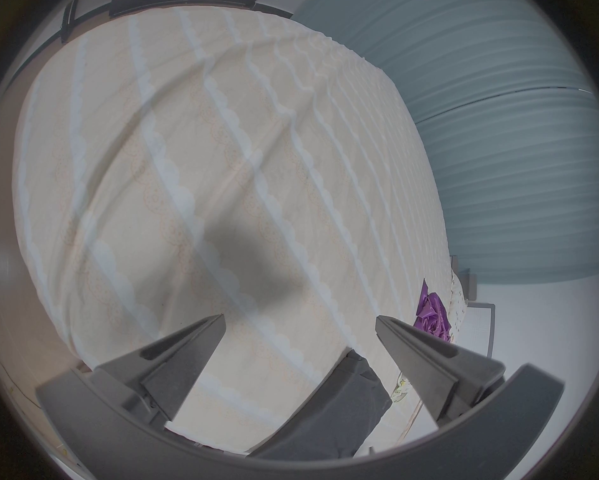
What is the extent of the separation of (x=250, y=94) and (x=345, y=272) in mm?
256

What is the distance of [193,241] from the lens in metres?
0.12

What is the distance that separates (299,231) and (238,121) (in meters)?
0.13

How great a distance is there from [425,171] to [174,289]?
1.01 m

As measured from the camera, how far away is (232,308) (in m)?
0.13

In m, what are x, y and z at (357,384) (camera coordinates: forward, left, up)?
(0.187, -0.086, -0.214)

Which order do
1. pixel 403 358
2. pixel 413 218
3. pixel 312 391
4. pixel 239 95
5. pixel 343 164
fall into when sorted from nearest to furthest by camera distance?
pixel 403 358 → pixel 239 95 → pixel 312 391 → pixel 343 164 → pixel 413 218

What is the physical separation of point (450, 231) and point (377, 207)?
5.226 feet

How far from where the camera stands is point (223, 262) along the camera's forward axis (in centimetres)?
13.0

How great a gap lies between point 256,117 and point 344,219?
0.17 metres

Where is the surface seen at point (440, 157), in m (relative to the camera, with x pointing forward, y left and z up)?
(0.969, -1.128, 0.656)

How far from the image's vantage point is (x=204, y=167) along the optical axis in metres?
0.12

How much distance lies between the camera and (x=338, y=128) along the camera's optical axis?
238 mm

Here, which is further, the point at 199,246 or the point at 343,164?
the point at 343,164

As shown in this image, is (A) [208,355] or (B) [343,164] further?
(B) [343,164]

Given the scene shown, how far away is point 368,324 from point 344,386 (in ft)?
0.37

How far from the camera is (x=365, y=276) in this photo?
24.9cm

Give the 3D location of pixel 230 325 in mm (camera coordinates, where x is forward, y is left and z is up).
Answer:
(128, 60, -75)

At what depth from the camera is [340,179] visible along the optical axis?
227 mm

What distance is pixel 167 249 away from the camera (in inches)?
4.08

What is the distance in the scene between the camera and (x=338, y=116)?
0.24m

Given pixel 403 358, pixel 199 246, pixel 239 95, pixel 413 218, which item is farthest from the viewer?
pixel 413 218

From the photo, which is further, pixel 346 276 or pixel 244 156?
pixel 346 276
